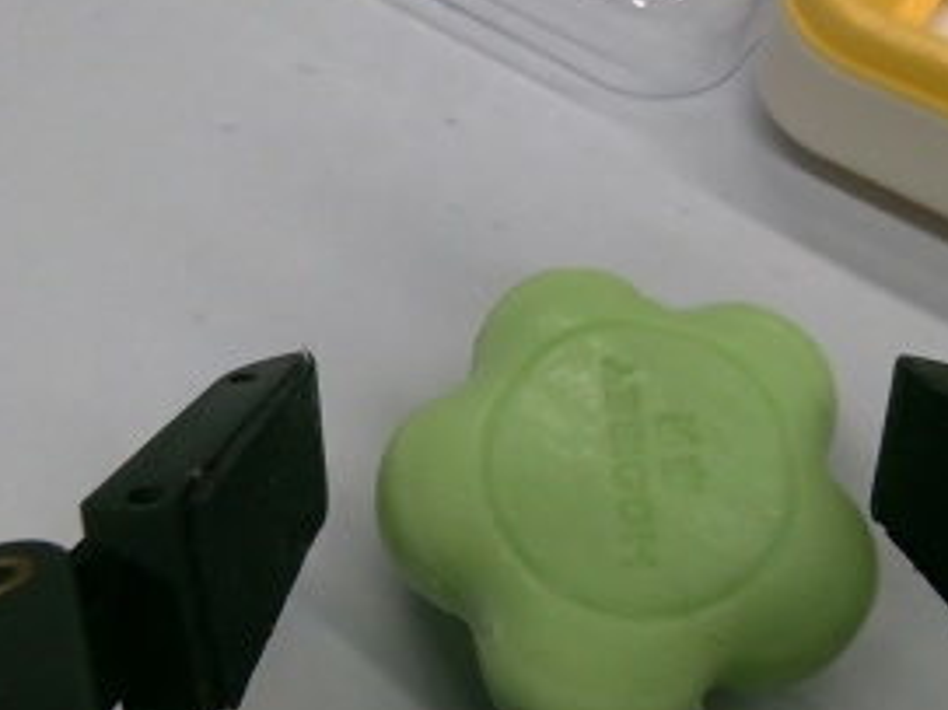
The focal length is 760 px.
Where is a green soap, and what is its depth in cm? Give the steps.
Position in the image: (620, 519)
Endpoints: (422, 591), (834, 399)
Apparent size = √((834 − 422)² + (591 − 399)²) = 455 px
Real size ≈ 5.9 cm
Depth = focal length × real size / apparent size = 760 × 5.9 / 455 = 9.9 cm
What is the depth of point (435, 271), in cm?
14.6
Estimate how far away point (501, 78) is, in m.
0.168
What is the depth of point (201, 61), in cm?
16.9
